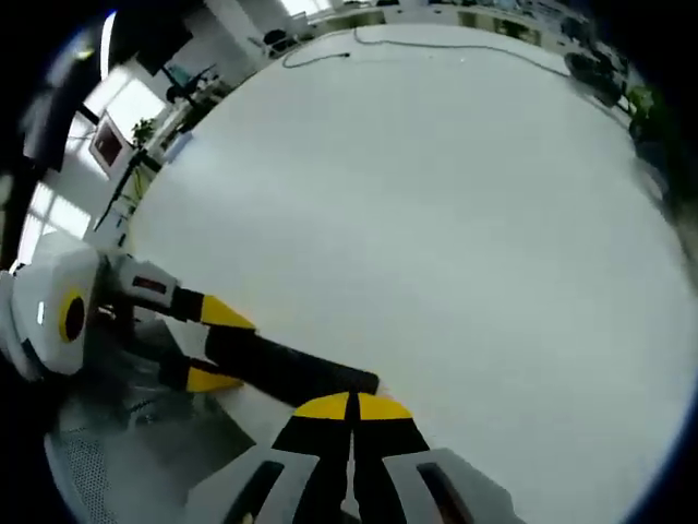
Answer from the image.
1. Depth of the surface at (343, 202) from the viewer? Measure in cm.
19.1 centimeters
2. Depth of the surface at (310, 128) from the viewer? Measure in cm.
25.1 centimeters
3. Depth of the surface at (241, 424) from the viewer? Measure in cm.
15.3 centimeters
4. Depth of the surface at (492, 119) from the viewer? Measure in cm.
17.3 centimeters
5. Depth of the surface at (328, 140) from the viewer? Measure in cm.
22.8 centimeters
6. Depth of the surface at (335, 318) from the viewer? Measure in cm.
16.2 centimeters
